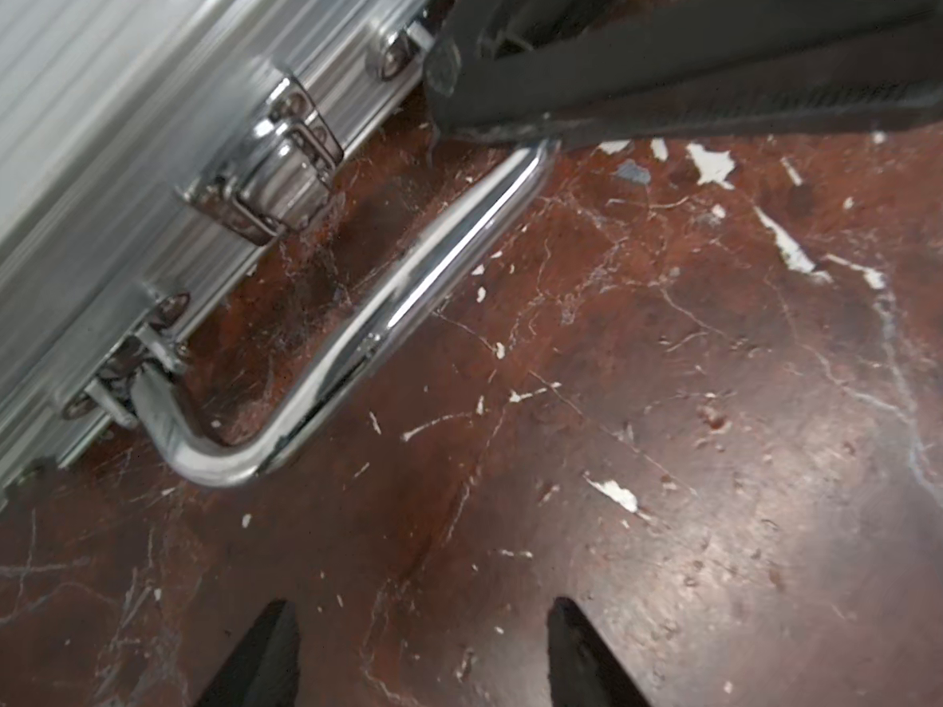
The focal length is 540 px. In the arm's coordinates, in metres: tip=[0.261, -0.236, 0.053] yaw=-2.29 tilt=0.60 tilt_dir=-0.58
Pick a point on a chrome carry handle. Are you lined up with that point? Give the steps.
Chrome carry handle: at (483, 213)
Going straight down, the gripper lands at: (436, 555)
Error right in the picture ~ 0.012 m
Error up in the picture ~ 0.071 m
Picture right, in the arm's axes = (cos(yaw), sin(yaw)) = (cos(-2.29), sin(-2.29)) = (-0.659, -0.752)
Picture up, in the arm's axes = (-sin(yaw), cos(yaw)) = (0.752, -0.659)
Move = error right * picture right + error up * picture up = 0.012 * (-0.659, -0.752) + 0.071 * (0.752, -0.659) = (0.045, -0.056) m
New position = tip + move = (0.261, -0.236) + (0.045, -0.056) = (0.306, -0.292) m
Length of the move = sqrt(0.045**2 + (-0.056)**2) = 0.072 m
Lined up (within 0.02 m)? 0.072 >= 0.02, so no
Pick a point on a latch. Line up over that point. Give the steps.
Latch: at (266, 190)
Going straight down, the gripper lands at: (436, 555)
Error right in the picture ~ -0.031 m
Error up in the picture ~ 0.076 m
Picture right, in the arm's axes = (cos(yaw), sin(yaw)) = (cos(-2.29), sin(-2.29)) = (-0.659, -0.752)
Picture up, in the arm's axes = (-sin(yaw), cos(yaw)) = (0.752, -0.659)
Move = error right * picture right + error up * picture up = -0.031 * (-0.659, -0.752) + 0.076 * (0.752, -0.659) = (0.078, -0.027) m
New position = tip + move = (0.261, -0.236) + (0.078, -0.027) = (0.339, -0.263) m
Length of the move = sqrt(0.078**2 + (-0.027)**2) = 0.083 m
Lined up already (within 0.02 m)? 0.083 >= 0.02, so no
